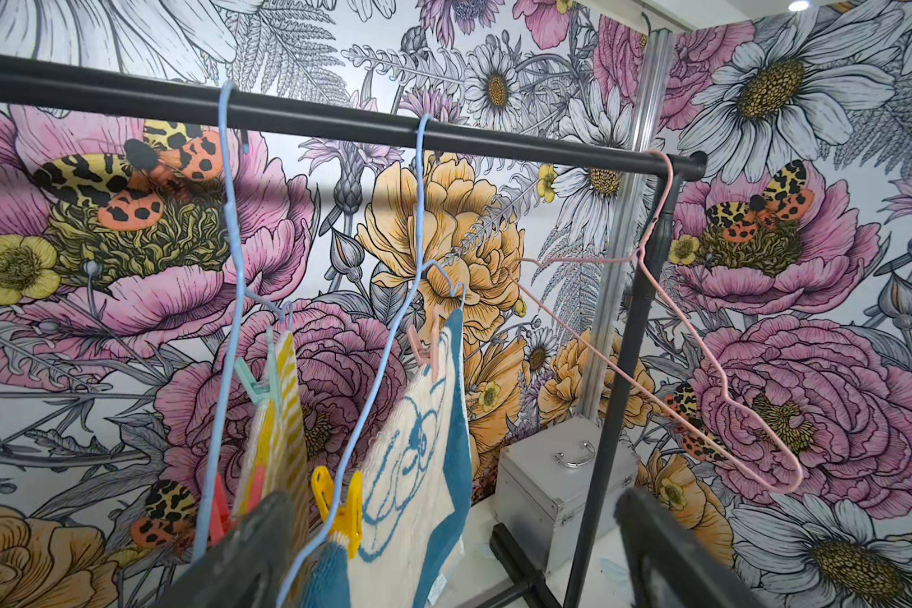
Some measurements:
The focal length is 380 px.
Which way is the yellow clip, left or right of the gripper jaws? Left
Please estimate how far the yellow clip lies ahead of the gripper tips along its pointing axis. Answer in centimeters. 7.4 centimeters
